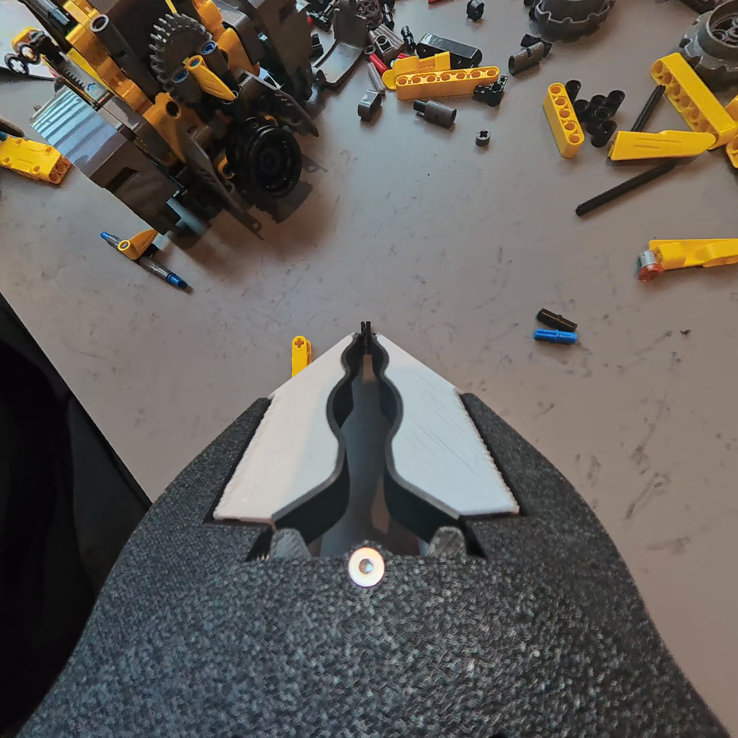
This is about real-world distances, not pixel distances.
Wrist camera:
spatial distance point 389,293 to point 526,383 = 8 cm
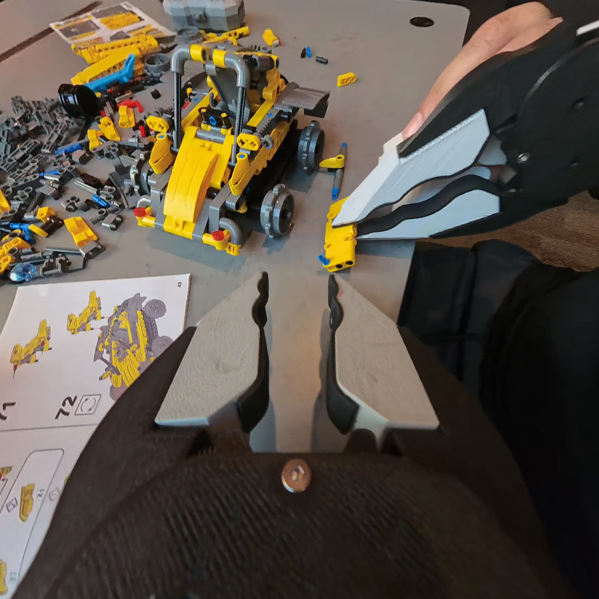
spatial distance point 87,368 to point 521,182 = 28 cm
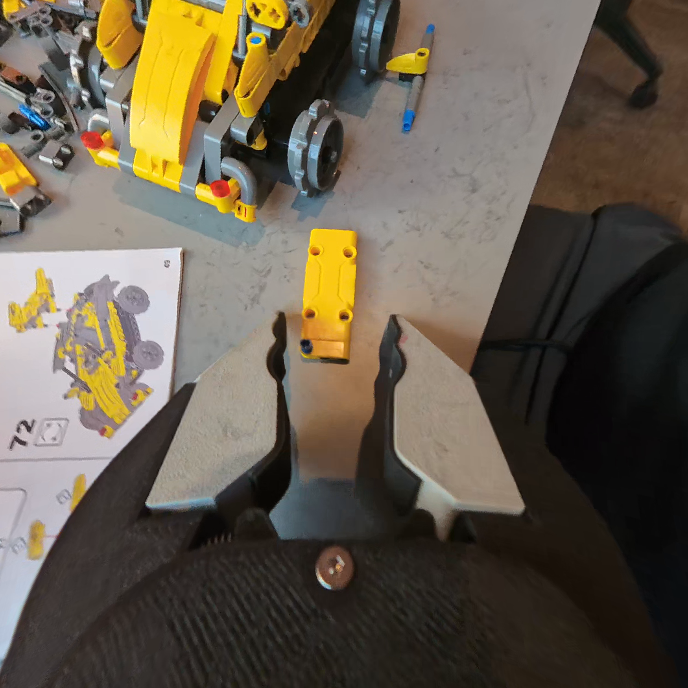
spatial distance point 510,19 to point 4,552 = 37 cm
